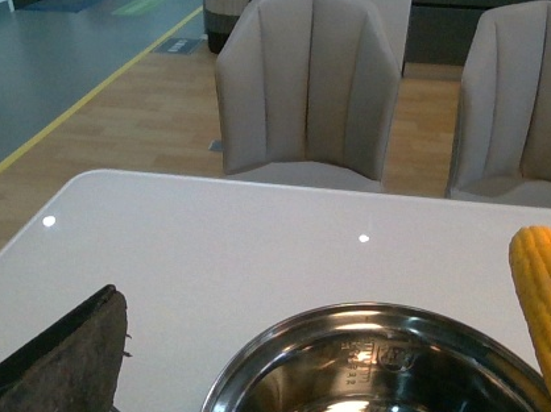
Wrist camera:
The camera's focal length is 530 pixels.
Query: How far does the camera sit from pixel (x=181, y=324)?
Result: 59 cm
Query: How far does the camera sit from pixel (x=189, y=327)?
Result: 58 cm
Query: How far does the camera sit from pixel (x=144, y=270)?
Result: 67 cm
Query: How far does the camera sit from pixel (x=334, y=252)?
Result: 70 cm
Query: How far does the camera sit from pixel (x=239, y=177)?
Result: 148 cm
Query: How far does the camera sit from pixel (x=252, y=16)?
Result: 135 cm
